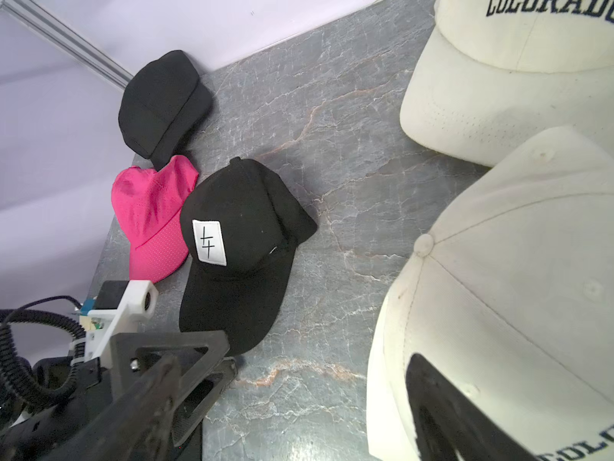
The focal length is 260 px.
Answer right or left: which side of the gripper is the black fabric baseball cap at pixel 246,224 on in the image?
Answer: left
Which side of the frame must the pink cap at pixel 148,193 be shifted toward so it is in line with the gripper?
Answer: right
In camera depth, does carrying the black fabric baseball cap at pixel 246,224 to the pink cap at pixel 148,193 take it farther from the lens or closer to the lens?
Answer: farther
